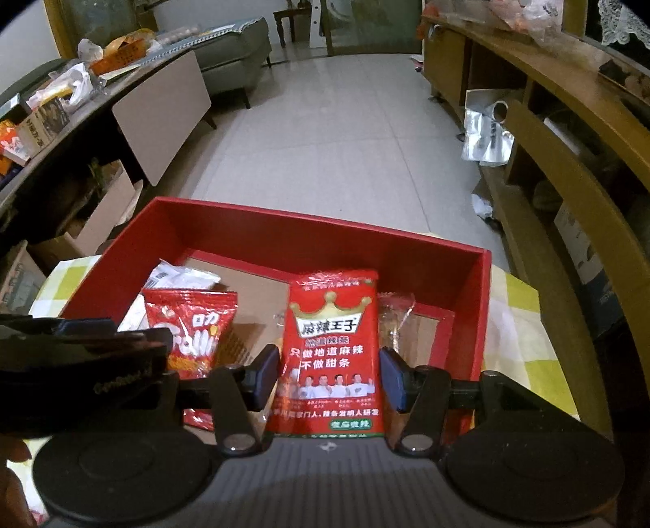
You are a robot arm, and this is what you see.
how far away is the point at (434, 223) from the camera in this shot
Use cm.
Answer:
around 64 cm
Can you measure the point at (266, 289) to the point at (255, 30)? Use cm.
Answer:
around 152 cm
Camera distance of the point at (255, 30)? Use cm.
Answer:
around 107 cm
